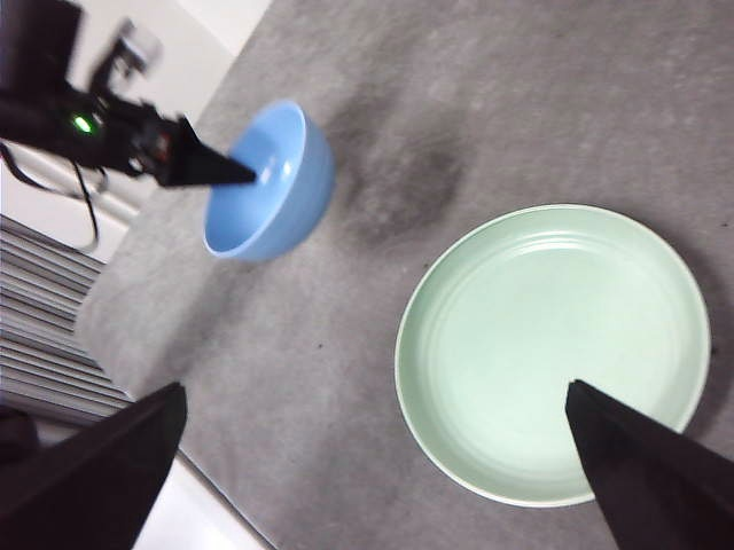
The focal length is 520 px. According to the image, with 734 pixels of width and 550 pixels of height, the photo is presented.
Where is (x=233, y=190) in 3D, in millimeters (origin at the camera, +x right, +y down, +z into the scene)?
(-127, -74, 459)

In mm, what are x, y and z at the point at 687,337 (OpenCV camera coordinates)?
(175, 36, 293)

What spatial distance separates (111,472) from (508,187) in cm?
37.7

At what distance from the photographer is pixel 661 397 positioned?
0.978 feet

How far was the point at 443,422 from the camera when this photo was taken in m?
0.361

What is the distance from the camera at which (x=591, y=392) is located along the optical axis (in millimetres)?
112

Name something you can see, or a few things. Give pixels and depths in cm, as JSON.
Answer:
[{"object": "plate", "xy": [553, 350], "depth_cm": 34.1}, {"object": "bowl", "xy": [270, 185], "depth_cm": 45.8}]

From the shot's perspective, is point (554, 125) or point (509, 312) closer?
point (509, 312)

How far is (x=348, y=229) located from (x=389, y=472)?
234 mm

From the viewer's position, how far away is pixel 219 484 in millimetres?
463

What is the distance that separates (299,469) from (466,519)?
0.485 feet

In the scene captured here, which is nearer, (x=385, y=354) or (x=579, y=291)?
(x=579, y=291)

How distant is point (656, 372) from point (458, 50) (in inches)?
14.69

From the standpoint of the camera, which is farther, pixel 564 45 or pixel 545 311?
pixel 564 45

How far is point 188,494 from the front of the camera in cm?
48.0

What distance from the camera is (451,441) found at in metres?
0.353

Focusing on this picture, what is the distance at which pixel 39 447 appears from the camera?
44.0 centimetres

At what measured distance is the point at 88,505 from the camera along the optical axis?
0.088 meters
